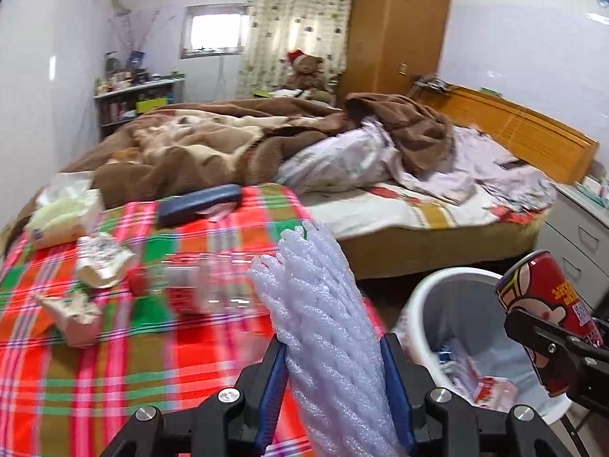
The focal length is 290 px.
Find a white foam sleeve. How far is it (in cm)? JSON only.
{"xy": [310, 294], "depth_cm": 10.4}
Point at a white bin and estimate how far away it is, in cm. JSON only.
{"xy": [457, 302], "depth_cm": 38.6}
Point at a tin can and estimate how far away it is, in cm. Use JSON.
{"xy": [534, 285], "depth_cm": 14.1}
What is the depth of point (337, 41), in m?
2.027
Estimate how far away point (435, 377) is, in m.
0.229
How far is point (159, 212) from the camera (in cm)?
36.1
